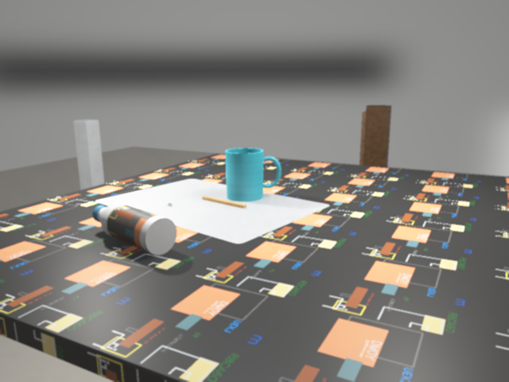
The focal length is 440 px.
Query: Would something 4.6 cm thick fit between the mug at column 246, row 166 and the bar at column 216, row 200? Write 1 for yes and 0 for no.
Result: 0
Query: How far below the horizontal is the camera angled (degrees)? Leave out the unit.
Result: 14
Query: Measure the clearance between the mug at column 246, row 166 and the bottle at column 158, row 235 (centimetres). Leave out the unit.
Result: 26.4
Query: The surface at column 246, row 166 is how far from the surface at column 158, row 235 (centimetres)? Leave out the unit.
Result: 33.4
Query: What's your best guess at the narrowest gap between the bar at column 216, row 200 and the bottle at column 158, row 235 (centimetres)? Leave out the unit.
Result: 23.0
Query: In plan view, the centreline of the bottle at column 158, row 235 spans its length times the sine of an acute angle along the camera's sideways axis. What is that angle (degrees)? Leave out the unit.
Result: 48
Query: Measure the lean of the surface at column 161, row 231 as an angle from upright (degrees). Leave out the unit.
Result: 0
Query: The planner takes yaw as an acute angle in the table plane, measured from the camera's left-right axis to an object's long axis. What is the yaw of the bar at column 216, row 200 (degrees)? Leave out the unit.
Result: 38
